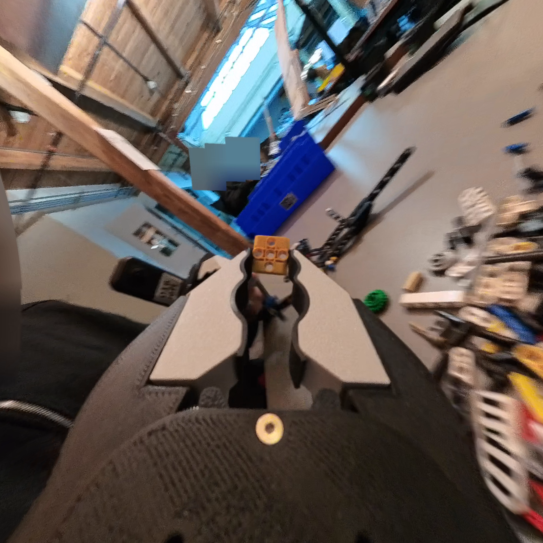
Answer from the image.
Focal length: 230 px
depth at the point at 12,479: 0.17 metres
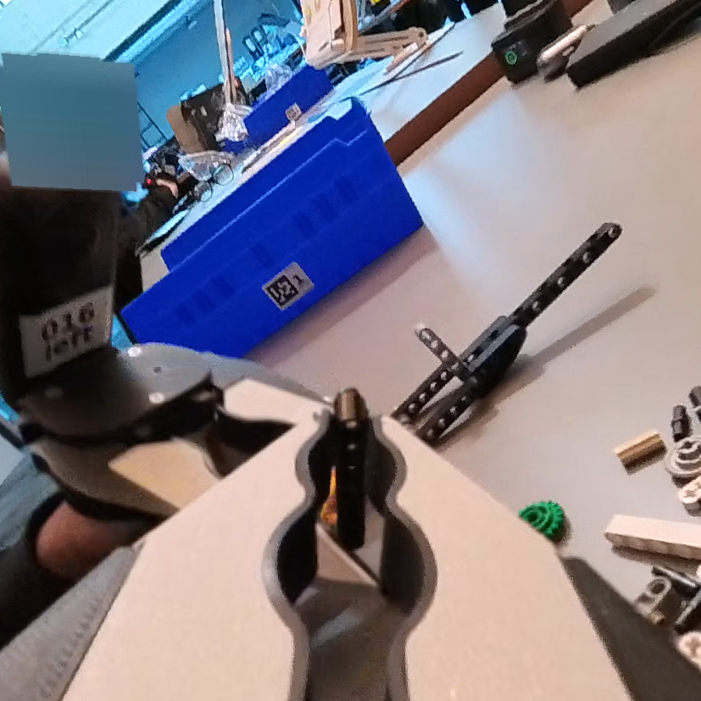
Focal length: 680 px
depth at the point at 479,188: 0.62 metres
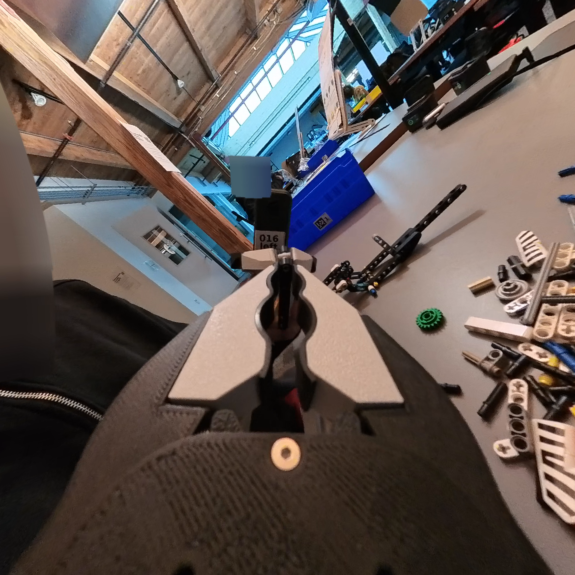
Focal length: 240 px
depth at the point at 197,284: 4.85 metres
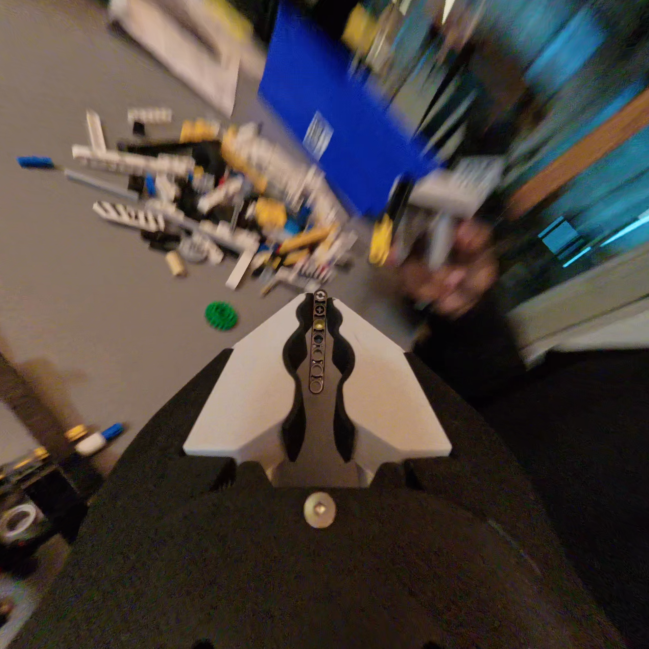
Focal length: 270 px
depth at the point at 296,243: 0.26 metres
